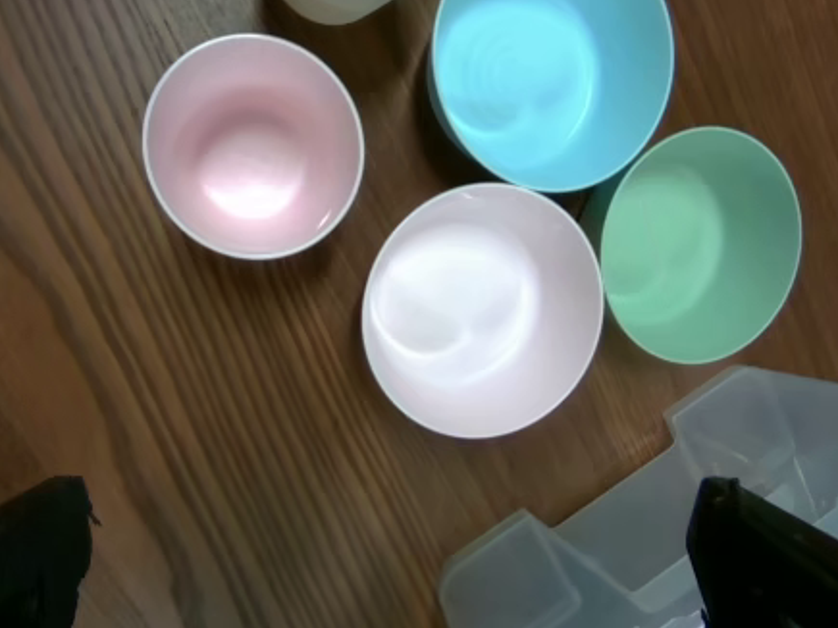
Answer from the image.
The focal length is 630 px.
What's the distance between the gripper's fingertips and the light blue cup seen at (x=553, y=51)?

28.9 cm.

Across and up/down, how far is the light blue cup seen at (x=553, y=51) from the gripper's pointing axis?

Right: 8.3 cm and up: 4.0 cm.

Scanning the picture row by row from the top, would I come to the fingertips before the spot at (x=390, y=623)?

Yes.

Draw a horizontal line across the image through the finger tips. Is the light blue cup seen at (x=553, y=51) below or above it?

Above.

